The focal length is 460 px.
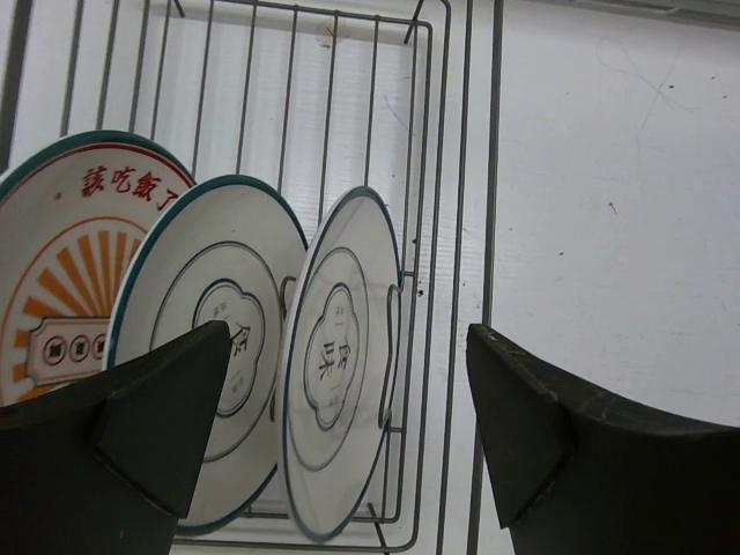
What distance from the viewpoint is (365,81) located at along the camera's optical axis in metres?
0.354

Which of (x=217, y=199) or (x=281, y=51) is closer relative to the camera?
(x=217, y=199)

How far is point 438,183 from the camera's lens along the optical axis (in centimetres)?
35.2

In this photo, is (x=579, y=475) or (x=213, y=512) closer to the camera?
(x=579, y=475)

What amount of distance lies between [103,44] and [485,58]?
11.61 inches

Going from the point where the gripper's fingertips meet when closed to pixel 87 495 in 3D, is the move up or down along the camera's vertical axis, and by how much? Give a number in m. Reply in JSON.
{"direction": "down", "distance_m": 0.019}

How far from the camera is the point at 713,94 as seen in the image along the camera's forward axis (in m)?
0.382

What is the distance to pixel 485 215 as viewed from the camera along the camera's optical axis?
0.354 metres

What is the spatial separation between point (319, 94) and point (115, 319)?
0.255 metres

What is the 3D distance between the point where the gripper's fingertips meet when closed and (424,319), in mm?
202

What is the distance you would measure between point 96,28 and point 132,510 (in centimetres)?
37.5

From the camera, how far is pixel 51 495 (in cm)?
6.6

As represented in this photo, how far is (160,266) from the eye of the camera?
0.183 meters

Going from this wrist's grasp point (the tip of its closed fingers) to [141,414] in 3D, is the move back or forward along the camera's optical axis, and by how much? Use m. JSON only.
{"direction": "back", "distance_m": 0.057}

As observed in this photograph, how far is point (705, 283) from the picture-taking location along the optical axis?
14.51 inches

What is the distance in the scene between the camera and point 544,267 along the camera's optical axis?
0.356 metres

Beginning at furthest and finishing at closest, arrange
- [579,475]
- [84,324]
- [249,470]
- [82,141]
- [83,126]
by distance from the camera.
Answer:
[83,126] > [249,470] > [84,324] > [82,141] > [579,475]

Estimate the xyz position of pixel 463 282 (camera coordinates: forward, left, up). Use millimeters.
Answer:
(349, -78, -1)

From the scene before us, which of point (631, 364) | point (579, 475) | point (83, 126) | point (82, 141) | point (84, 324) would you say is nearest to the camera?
point (579, 475)

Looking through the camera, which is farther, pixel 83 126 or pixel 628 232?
pixel 628 232

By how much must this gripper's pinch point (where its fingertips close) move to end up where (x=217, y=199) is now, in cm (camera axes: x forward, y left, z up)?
(6.2, 6.1, 5.5)

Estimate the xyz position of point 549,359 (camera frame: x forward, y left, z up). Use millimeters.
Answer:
(350, -146, -60)

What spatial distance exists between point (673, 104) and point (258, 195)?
36.1 cm

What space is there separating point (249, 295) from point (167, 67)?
205 mm

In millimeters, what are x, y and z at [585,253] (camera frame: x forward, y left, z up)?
(360, -179, 22)

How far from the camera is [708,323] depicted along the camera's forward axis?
0.366 metres

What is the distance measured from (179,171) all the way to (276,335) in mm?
114
